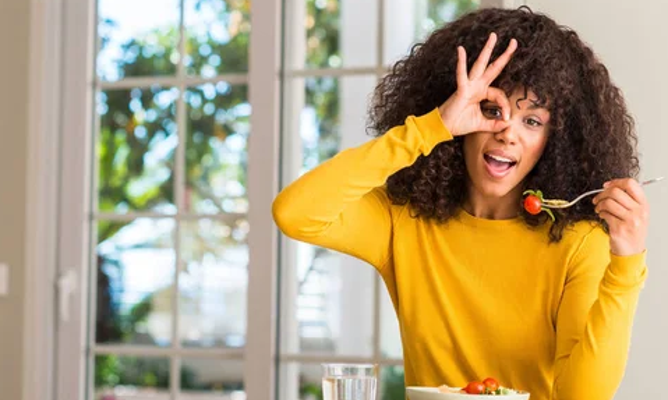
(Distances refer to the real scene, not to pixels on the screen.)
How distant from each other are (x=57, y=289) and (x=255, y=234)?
2.42 feet

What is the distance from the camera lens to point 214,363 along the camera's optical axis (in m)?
5.87

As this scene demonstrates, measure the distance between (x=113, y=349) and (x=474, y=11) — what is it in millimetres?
1979

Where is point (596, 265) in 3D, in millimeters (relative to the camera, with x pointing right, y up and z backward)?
(484, -121, -2066)

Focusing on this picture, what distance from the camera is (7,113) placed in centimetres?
380

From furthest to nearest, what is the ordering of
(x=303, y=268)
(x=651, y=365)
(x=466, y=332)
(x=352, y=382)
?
(x=303, y=268) → (x=651, y=365) → (x=466, y=332) → (x=352, y=382)

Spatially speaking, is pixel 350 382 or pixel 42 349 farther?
pixel 42 349

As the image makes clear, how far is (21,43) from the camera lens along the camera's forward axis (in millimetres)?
3814

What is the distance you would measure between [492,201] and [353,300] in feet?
6.95

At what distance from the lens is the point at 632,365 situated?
2.92 m

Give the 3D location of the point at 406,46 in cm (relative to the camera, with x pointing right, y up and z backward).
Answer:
(23, 50, -364)

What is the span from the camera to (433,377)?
2125mm

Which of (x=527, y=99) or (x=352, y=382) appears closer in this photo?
(x=352, y=382)

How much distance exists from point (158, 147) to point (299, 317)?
1.77m

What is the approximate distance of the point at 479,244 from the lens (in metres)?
2.14

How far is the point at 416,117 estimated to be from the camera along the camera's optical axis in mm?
2087

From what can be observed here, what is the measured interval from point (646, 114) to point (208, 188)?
349 cm

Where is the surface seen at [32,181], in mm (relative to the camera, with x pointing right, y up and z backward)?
(-995, 60, -3755)

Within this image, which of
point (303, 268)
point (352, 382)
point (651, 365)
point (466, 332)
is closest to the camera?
point (352, 382)

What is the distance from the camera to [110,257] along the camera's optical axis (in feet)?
14.2

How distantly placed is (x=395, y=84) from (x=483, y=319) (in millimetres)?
611

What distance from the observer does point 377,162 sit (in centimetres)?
203
